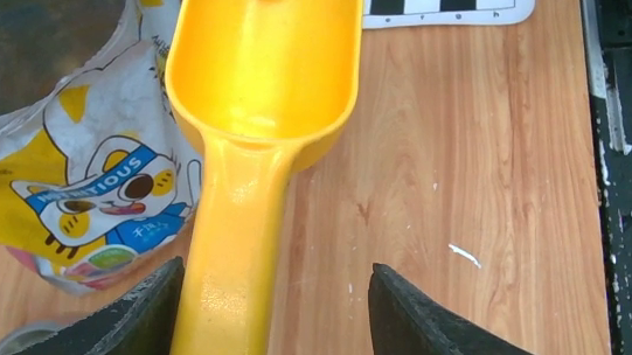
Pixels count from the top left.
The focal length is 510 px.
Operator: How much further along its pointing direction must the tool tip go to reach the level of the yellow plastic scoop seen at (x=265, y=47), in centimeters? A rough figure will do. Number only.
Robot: 8
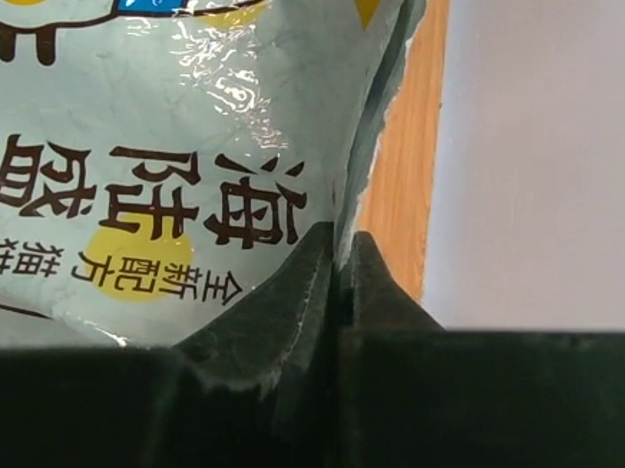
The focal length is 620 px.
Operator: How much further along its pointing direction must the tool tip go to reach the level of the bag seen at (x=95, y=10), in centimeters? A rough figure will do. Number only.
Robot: 5
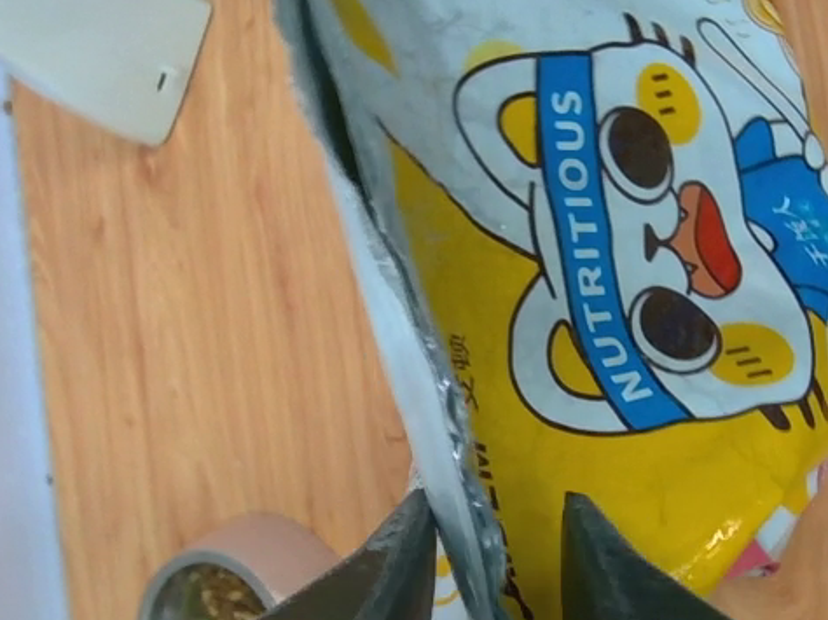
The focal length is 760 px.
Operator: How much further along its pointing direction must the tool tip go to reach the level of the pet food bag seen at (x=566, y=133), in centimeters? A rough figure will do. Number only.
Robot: 9
